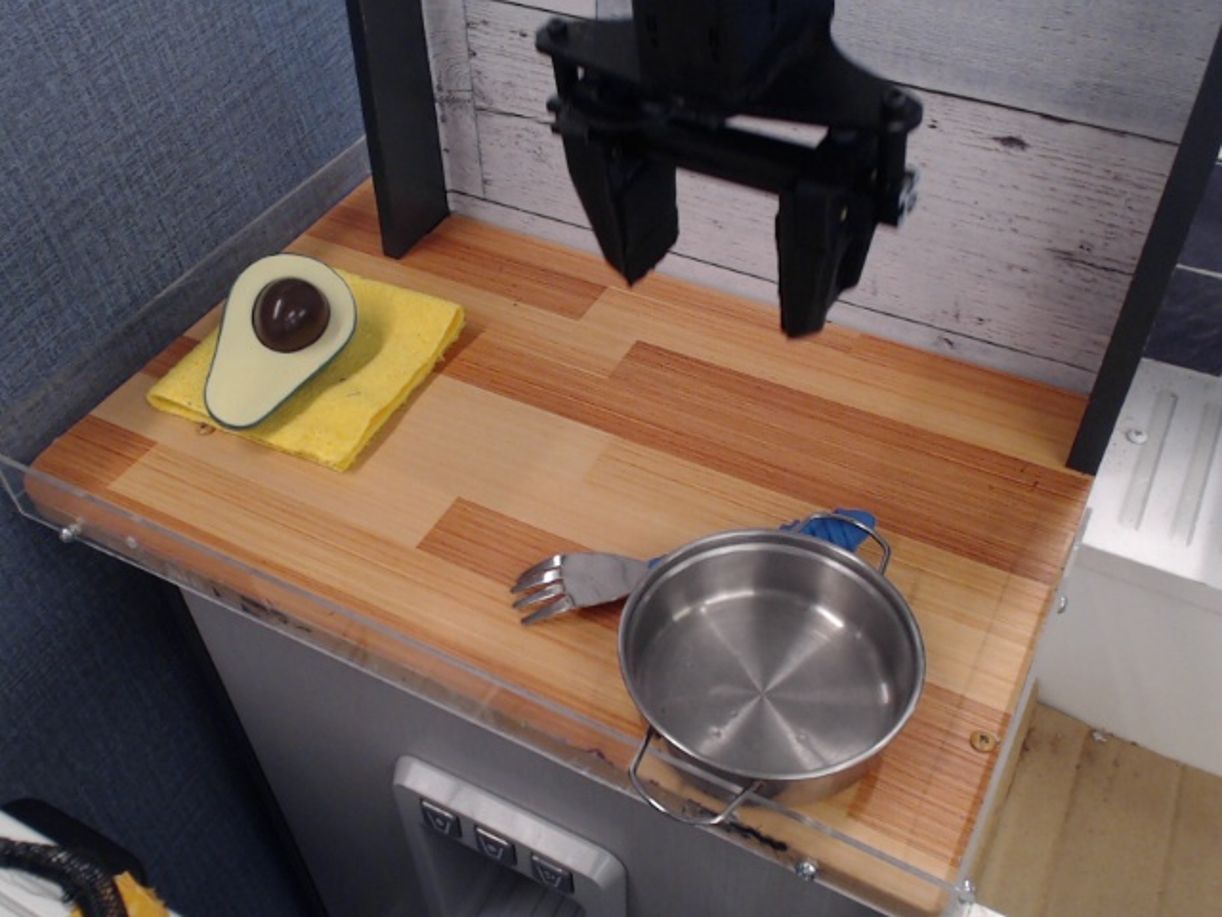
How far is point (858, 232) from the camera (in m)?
0.295
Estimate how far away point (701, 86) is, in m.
0.263
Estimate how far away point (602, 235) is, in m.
0.318
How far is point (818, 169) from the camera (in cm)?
26.5
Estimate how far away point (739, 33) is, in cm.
24.9
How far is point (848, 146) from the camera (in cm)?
26.4
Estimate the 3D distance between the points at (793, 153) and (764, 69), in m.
0.022
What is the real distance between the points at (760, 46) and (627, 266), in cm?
8.0
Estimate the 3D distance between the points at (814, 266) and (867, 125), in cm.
3.9
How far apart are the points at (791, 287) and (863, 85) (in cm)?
5.2
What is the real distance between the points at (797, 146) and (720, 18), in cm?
4.3
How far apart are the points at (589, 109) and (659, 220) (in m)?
0.044
